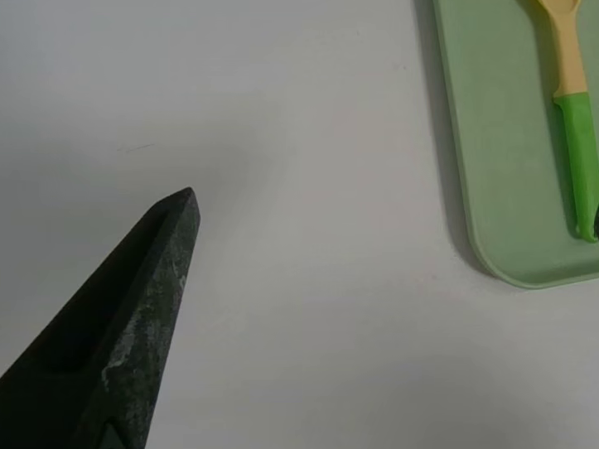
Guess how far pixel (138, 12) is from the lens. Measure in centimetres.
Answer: 25.3 centimetres
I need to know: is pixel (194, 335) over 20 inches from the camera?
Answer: No
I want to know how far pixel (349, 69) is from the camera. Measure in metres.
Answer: 0.259 metres
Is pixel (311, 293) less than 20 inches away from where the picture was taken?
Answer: Yes
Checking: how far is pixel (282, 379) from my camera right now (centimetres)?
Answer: 25.5 centimetres
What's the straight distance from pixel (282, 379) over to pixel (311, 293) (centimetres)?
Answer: 4.3 centimetres
